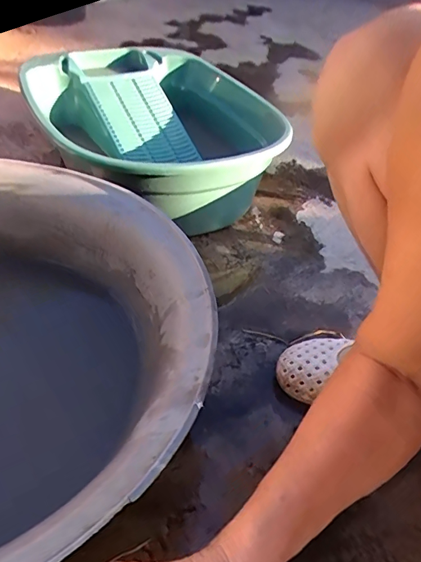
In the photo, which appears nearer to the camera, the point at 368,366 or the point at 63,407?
the point at 368,366

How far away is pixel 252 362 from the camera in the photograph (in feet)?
1.996

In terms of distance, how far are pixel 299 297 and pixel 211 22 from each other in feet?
7.093

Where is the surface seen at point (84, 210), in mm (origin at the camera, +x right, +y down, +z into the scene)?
(-162, -90, 577)

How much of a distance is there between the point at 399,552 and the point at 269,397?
8.11 inches

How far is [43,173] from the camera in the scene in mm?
597

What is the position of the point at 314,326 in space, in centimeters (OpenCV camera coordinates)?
(15.5, 6.8, 66.2)

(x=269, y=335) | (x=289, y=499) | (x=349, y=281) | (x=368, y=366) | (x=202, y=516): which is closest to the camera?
(x=289, y=499)

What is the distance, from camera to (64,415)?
2.323 feet

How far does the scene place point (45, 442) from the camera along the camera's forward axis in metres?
0.709

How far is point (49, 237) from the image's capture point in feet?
1.950

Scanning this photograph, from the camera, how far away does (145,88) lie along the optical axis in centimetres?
104.7

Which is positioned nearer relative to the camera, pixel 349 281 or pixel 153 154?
pixel 349 281

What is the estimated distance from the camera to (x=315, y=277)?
2.466ft

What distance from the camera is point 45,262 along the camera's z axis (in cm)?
59.8

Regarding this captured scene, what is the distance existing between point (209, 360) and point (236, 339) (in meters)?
0.251

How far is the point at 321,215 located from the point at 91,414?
1.903 feet

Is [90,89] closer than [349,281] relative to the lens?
No

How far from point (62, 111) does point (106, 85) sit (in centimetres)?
11.6

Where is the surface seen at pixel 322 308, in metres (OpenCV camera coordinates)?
(0.175, 0.043, 0.696)

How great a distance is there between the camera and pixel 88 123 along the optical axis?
3.182ft

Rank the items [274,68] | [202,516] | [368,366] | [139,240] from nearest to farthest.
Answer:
[368,366] → [202,516] → [139,240] → [274,68]

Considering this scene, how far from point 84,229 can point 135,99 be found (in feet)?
1.753
